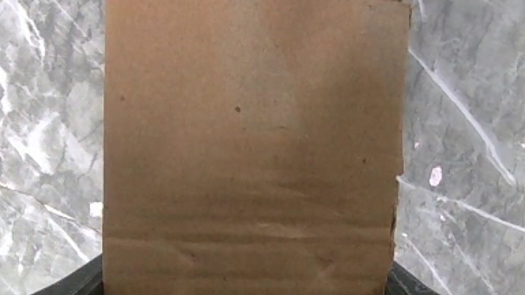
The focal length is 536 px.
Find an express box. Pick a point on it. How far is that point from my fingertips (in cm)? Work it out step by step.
Where the fingertips would meet: pixel (251, 256), depth: about 14.9 cm
Express box: pixel (254, 177), depth: about 10.9 cm
Ahead = object depth - fingertip depth = 10.9 - 14.9 = -4.0 cm
Right of the fingertips: about 0.2 cm
Down from the fingertips: about -2.1 cm
Distance = sqrt(ahead^2 + right^2 + down^2) = sqrt((-4.0)^2 + 0.2^2 + (-2.1)^2) = 4.5 cm
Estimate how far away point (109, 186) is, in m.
0.109
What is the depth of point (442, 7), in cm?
21.2
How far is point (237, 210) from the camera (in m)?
0.110
